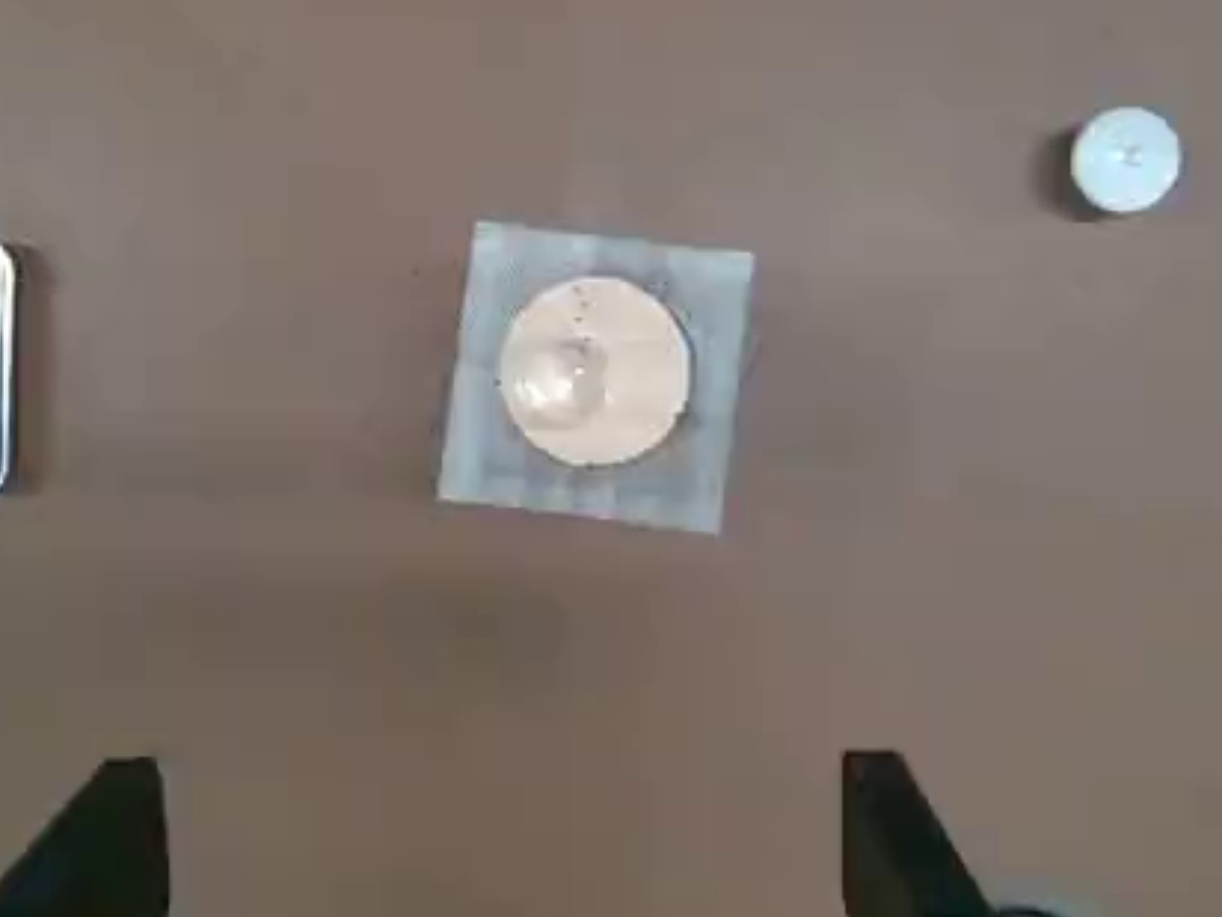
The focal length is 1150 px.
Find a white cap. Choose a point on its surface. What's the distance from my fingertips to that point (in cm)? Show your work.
Where the fingertips would meet: at (513, 760), depth ~ 15.6 cm
White cap: at (1128, 158), depth ~ 56.8 cm
Ahead = object depth - fingertip depth = 56.8 - 15.6 = 41.2 cm
Right of the fingertips ~ 28.3 cm
Down from the fingertips ~ -15.4 cm
Total distance = sqrt(ahead**2 + right**2 + down**2) = sqrt(41.2**2 + 28.3**2 + (-15.4)**2) = 52.3 cm
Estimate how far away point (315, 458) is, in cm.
65.4
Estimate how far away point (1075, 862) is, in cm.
61.3
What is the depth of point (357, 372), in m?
0.651
